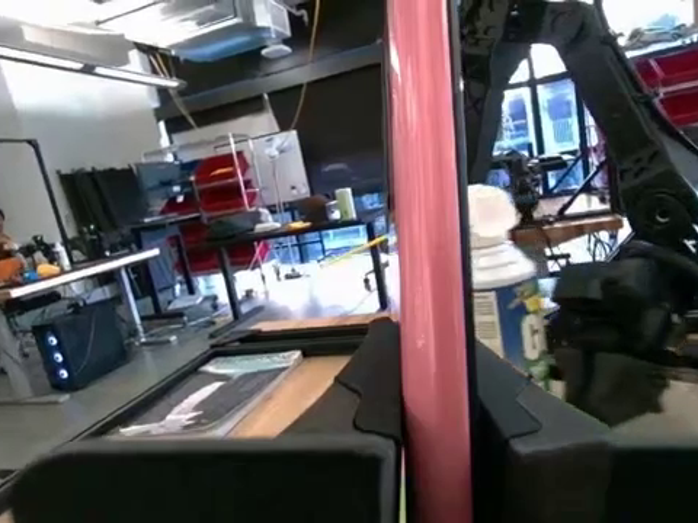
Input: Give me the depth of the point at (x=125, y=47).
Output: It's 4.63 m away.
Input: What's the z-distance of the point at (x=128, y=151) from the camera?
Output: Around 4.78 m.
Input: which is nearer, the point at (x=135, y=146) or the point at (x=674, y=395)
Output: I'd say the point at (x=674, y=395).
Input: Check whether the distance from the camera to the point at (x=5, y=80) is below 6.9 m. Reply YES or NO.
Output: YES
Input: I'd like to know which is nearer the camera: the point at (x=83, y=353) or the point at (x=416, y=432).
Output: Closer: the point at (x=416, y=432)
